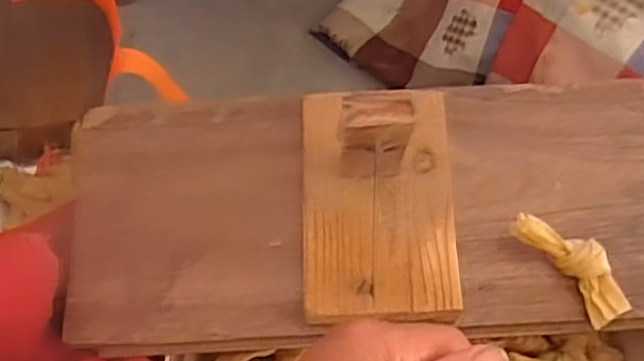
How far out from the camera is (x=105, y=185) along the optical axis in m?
0.435

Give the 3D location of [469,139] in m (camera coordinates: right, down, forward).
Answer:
(0.094, -0.027, 0.451)

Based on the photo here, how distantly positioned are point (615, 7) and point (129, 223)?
482 mm

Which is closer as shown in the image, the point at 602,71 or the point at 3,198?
the point at 602,71

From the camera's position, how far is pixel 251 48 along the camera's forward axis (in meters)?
0.861

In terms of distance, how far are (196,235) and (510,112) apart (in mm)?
216

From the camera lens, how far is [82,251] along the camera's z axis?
0.425m

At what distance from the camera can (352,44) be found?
816 millimetres

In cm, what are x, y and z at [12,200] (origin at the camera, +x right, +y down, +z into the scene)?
(-33.7, 2.2, 76.3)

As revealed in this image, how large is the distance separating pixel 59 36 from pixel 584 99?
0.439 meters

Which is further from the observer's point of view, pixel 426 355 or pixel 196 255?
pixel 196 255

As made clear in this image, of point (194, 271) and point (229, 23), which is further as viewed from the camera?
point (229, 23)

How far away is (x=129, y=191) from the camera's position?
436 millimetres

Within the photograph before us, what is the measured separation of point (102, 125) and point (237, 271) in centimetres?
13.5

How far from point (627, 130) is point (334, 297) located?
222mm

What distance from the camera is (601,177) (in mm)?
441

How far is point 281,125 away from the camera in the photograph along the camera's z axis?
0.458 m

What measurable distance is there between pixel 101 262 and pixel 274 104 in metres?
0.149

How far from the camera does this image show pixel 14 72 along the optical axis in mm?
639

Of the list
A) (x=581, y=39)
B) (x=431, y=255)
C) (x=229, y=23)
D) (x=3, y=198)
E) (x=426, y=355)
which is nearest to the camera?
(x=426, y=355)

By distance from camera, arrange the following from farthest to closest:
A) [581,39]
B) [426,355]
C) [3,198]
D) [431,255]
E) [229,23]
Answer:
[229,23]
[3,198]
[581,39]
[431,255]
[426,355]

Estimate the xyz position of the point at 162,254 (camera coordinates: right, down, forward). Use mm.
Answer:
(-97, 45, 428)

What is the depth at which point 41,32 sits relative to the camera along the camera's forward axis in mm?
607
